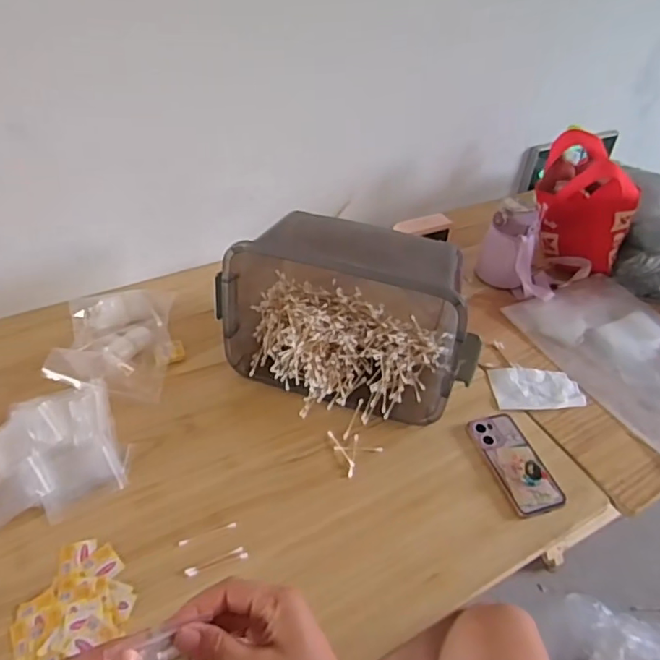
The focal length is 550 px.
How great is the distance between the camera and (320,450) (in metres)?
0.841

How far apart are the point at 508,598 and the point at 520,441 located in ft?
1.884

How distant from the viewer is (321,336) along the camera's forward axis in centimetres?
93.7

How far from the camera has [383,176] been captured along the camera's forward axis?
1305 millimetres

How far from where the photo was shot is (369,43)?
3.728 ft

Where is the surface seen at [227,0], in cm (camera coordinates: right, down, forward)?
(-20.2, -64.9, 104.4)

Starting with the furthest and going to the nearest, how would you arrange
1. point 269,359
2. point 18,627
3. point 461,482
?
point 269,359 > point 461,482 > point 18,627

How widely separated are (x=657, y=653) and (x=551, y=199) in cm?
86.1

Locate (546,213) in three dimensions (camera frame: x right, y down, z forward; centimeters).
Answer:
(49.0, -26.4, 122.3)

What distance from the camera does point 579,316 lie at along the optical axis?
1.115 m

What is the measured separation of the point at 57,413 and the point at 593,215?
108.5cm

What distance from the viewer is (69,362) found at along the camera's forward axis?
0.909 m

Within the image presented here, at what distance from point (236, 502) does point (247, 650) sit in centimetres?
41.3

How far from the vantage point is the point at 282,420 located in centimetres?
87.2

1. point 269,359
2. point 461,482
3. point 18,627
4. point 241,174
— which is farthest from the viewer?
point 241,174

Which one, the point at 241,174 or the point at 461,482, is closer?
the point at 461,482

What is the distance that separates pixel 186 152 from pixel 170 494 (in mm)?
627

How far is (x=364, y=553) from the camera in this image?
76.2cm

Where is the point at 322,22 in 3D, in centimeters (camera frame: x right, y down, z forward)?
(-1.7, -62.9, 108.6)

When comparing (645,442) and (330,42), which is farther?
(330,42)

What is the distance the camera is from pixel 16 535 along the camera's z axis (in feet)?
2.399

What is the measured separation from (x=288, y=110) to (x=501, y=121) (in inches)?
23.64

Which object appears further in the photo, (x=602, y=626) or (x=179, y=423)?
(x=602, y=626)
